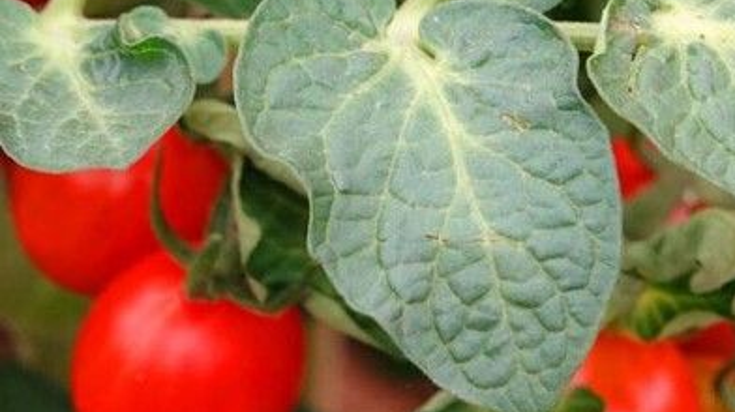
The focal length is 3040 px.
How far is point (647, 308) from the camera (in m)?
0.339
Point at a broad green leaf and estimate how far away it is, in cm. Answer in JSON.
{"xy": [441, 176], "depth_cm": 29.5}
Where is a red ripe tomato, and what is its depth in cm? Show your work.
Pixel: (180, 379)
Edge pixels: (75, 358), (297, 399)
Span in pixels = √((297 − 75)² + (399 − 358)²) = 226 px
Physical span ≈ 2.5 cm
Depth = focal length × physical span / span in pixels = 3040 × 2.5 / 226 = 33.6 cm
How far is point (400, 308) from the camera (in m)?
0.289
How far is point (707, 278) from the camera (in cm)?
33.0
